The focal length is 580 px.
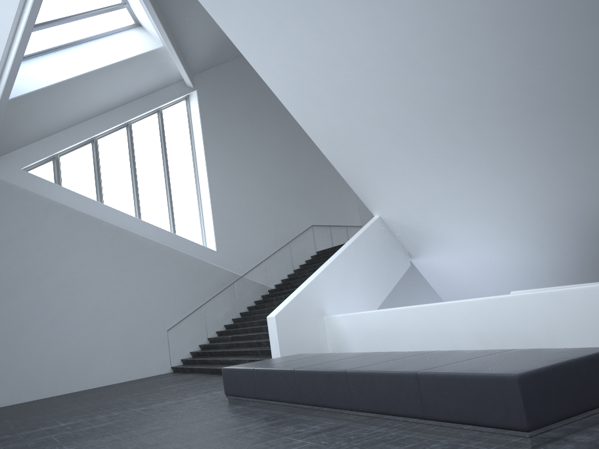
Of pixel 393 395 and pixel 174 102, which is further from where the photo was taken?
pixel 174 102

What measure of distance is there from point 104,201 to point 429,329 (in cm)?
1138

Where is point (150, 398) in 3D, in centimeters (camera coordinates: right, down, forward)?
(-297, 346, 1155)

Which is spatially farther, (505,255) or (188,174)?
(188,174)

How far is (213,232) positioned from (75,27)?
307 inches

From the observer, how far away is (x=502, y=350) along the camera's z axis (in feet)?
20.6

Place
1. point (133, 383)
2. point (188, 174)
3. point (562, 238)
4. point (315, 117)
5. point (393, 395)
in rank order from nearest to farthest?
point (393, 395), point (562, 238), point (315, 117), point (133, 383), point (188, 174)

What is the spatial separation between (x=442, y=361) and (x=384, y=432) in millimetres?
960

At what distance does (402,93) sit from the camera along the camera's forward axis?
11321mm

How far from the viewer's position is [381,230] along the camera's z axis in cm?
1713

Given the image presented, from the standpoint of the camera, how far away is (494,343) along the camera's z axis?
372 inches

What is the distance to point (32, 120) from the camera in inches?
599

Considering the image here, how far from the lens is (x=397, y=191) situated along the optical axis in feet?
49.6

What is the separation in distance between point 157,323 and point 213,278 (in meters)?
2.66

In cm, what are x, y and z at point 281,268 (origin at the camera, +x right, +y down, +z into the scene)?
(-69, 166, 2210)

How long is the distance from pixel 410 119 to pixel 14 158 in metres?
10.6

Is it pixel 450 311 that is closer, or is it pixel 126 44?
pixel 450 311

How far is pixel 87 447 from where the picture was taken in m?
7.15

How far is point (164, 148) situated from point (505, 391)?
16.9 metres

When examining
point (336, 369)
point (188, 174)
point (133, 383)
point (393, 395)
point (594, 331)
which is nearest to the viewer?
point (393, 395)

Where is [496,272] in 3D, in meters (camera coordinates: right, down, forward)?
(5.37, 1.30, 15.96)

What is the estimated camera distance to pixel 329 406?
6789mm

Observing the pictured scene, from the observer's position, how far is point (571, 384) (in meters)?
4.87
